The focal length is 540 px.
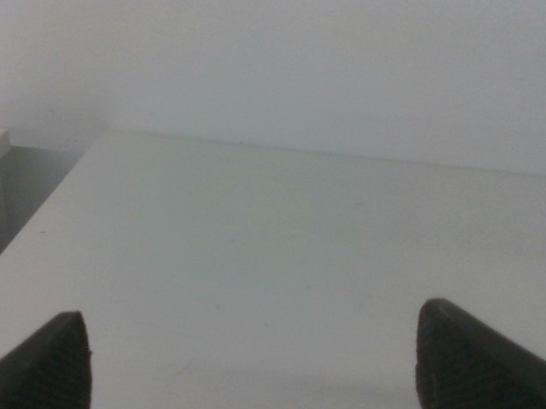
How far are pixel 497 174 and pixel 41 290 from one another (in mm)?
499

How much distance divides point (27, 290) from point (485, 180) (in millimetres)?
481

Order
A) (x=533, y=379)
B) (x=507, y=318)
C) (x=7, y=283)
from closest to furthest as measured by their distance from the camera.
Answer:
(x=533, y=379)
(x=7, y=283)
(x=507, y=318)

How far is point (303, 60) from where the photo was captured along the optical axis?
0.58 m

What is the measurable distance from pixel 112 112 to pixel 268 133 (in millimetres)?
181

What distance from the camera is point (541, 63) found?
58.3 centimetres

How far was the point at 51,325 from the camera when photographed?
0.10 meters

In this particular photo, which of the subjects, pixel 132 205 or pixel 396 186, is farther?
pixel 396 186

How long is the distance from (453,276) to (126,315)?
10.07 inches

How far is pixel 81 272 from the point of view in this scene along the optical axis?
0.39 metres

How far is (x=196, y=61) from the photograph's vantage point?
583 millimetres

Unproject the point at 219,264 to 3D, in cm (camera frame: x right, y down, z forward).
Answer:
(-4.2, 4.7, 41.8)

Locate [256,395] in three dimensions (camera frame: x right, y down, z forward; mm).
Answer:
(-10, 110, 311)

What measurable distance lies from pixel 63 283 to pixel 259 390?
0.16 metres

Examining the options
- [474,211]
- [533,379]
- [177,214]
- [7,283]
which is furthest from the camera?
[474,211]

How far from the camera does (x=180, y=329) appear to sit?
1.149ft

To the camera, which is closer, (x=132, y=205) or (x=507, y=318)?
(x=507, y=318)

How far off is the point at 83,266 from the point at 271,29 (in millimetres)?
320

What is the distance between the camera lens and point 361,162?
618 millimetres

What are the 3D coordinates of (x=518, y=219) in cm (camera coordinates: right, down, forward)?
(23.6, 1.4, 53.9)

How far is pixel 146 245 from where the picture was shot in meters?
0.43

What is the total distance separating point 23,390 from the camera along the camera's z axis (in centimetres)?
8.5

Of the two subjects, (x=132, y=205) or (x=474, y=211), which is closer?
(x=132, y=205)
